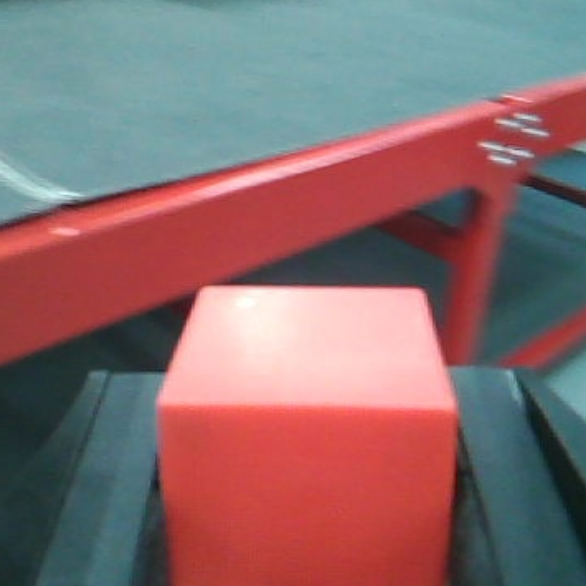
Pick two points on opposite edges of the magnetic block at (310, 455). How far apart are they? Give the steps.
Actual size ≈ 3.4 cm
Opposite edges: (159, 455), (456, 455)
Size in pixels = 456 - 159 = 297 px
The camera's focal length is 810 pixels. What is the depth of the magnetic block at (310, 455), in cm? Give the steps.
Distance from the camera = focal length × actual size / size in pixels = 810 × 3.4 / 297 = 9.3 cm
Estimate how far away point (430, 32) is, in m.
1.423
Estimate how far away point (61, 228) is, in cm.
66.4
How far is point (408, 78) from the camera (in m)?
1.150
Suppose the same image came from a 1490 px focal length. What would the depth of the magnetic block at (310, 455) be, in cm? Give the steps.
Distance from the camera = focal length × actual size / size in pixels = 1490 × 3.4 / 297 = 17.1 cm
